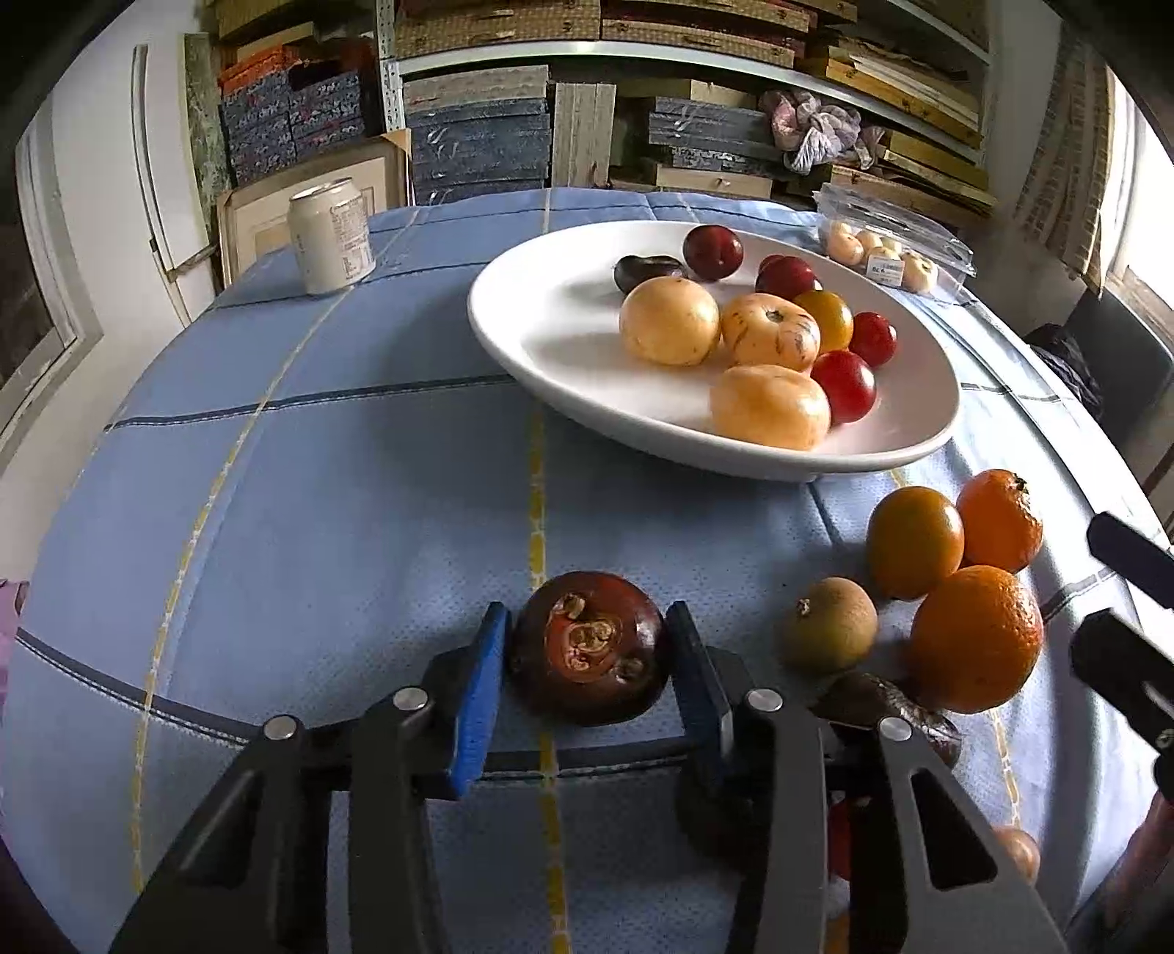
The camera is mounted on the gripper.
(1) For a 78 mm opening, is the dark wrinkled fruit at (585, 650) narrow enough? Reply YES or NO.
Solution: YES
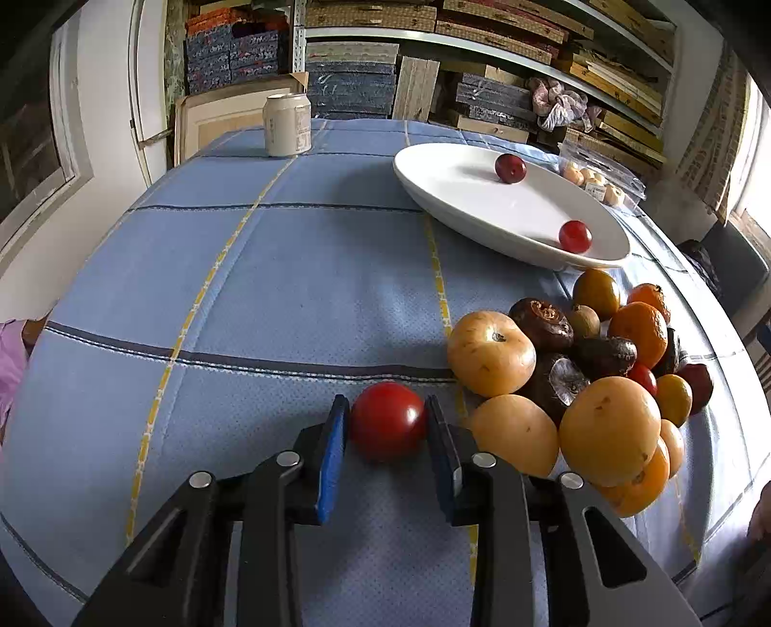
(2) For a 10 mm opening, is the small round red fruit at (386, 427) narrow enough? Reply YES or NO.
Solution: NO
